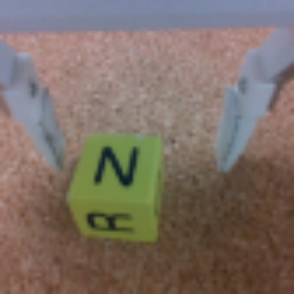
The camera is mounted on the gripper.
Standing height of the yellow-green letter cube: 3.5 cm
